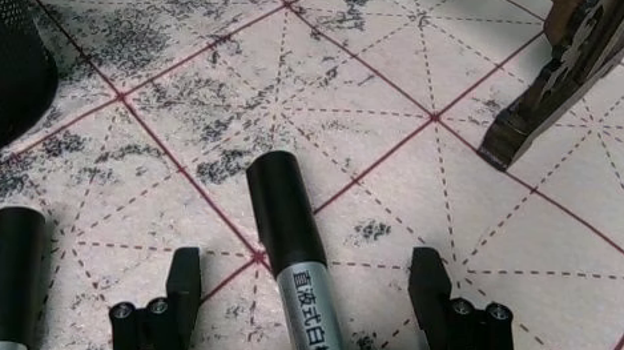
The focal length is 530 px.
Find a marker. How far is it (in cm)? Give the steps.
Position in the image: (289, 234)
Endpoints: (273, 271), (325, 255)
Span in the image = sqrt((325 - 273)^2 + (271 - 255)^2) = 54 px
True span ≈ 1.8 cm
Depth = focal length * true span / span in the image = 530 * 1.8 / 54 = 17.7 cm
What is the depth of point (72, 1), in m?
0.291
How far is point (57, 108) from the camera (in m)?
0.238
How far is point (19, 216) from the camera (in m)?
0.182
